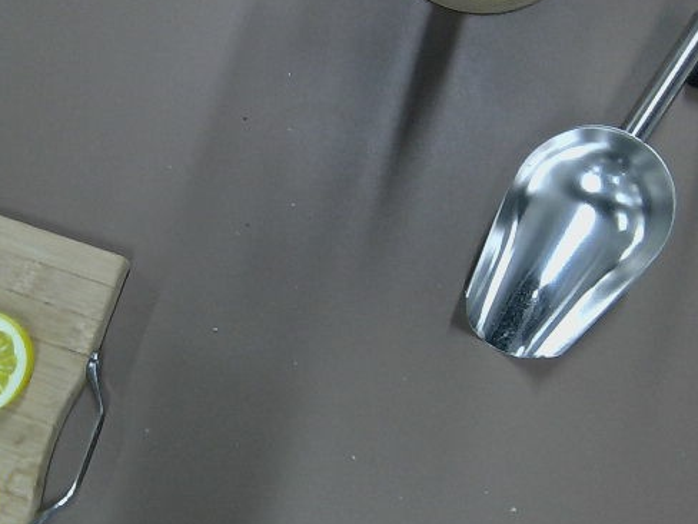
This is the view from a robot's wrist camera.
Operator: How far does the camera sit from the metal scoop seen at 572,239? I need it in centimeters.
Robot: Looks like 41.8 centimeters.
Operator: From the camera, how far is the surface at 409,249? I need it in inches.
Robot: I'd say 17.1 inches.
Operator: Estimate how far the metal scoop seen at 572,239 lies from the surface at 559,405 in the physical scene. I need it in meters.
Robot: Around 0.104 meters.
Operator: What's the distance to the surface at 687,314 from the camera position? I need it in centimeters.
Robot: That's 43.6 centimeters.
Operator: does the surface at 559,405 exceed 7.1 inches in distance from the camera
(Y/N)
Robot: Y
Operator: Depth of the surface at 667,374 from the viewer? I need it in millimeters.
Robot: The camera is 426 millimeters from the surface at 667,374.
